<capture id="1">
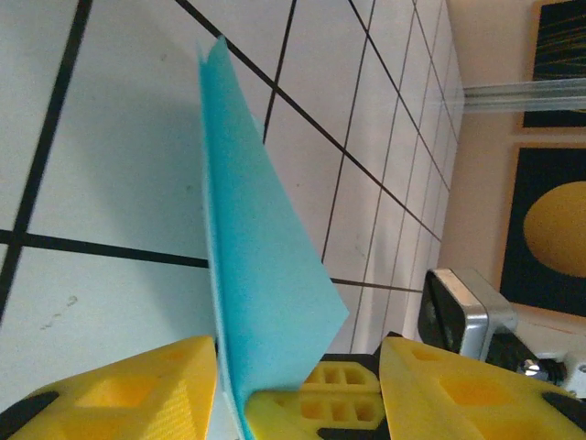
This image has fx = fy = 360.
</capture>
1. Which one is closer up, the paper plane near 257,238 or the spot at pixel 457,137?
the paper plane near 257,238
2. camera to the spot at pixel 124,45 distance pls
124 mm
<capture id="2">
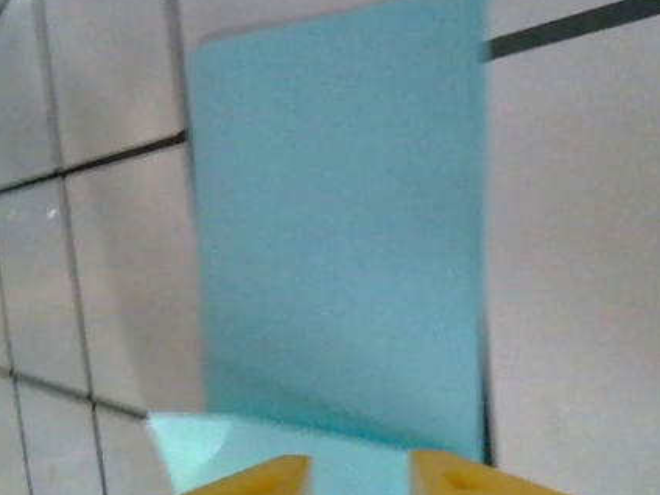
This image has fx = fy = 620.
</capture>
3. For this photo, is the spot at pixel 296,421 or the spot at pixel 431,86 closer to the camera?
the spot at pixel 431,86
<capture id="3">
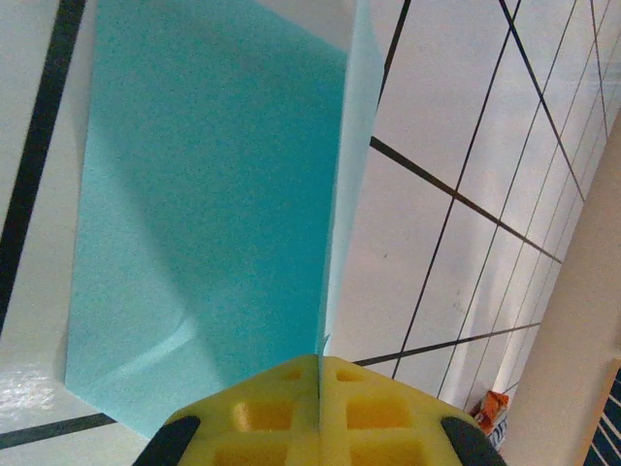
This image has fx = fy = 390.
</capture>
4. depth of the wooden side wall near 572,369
620 mm
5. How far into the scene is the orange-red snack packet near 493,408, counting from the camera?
424 mm
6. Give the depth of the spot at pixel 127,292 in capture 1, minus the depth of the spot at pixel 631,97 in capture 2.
35 mm
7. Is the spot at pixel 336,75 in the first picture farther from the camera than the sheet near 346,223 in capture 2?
yes
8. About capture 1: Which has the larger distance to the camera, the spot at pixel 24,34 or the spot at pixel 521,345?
the spot at pixel 521,345
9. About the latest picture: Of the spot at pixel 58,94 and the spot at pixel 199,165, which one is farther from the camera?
the spot at pixel 199,165
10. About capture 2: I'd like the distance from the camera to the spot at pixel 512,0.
116 mm
